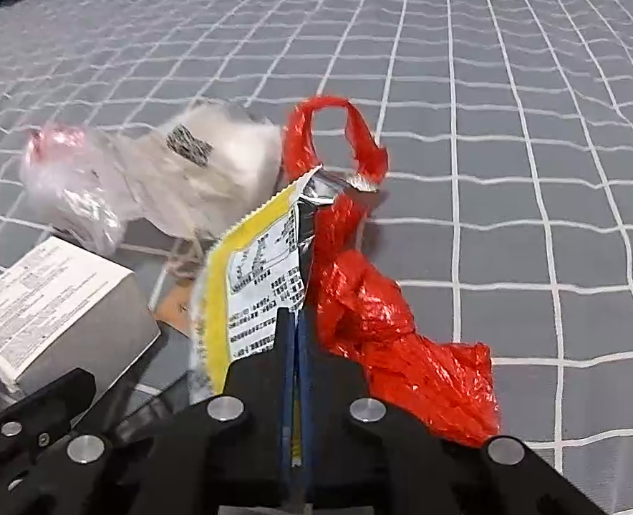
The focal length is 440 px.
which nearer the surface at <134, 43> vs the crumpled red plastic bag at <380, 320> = crumpled red plastic bag at <380, 320>
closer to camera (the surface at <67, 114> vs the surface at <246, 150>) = surface at <246, 150>
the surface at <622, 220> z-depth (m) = 0.208
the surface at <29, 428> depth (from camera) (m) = 0.116
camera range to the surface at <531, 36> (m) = 0.354
